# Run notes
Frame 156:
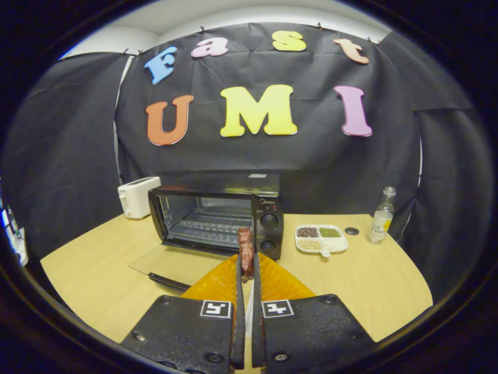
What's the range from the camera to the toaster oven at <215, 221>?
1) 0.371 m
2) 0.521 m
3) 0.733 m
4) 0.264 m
2) 0.521 m
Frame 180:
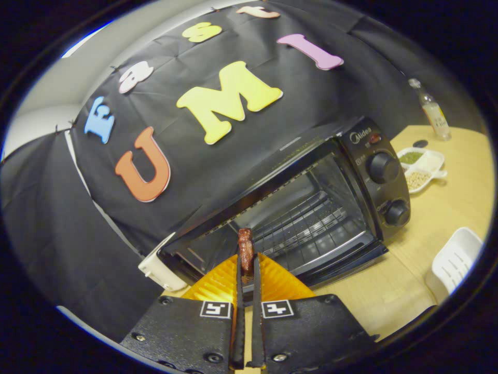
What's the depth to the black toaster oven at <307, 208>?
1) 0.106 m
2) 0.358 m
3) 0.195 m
2) 0.358 m
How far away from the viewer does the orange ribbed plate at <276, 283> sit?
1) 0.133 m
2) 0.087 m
2) 0.087 m
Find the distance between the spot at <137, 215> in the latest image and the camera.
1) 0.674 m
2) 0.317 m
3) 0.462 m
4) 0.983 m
1) 0.674 m
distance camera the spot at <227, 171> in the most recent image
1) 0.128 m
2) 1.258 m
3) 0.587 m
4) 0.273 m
3) 0.587 m
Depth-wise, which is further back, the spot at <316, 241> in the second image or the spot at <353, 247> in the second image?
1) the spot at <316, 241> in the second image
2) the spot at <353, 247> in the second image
1) the spot at <316, 241> in the second image
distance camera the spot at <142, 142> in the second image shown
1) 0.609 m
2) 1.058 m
1) 0.609 m
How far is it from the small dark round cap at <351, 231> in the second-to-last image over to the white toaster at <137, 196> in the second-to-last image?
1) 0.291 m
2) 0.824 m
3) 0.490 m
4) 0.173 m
2) 0.824 m
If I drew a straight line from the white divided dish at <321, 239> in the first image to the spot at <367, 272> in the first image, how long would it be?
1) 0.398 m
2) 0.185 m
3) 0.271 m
2) 0.185 m
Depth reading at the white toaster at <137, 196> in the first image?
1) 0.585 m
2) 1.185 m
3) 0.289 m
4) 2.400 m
1) 0.585 m
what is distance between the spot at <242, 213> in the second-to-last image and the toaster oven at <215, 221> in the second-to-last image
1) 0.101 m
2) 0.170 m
1) 0.101 m
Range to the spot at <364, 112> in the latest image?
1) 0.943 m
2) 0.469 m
2) 0.469 m
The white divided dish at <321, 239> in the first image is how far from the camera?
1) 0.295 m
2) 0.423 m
2) 0.423 m
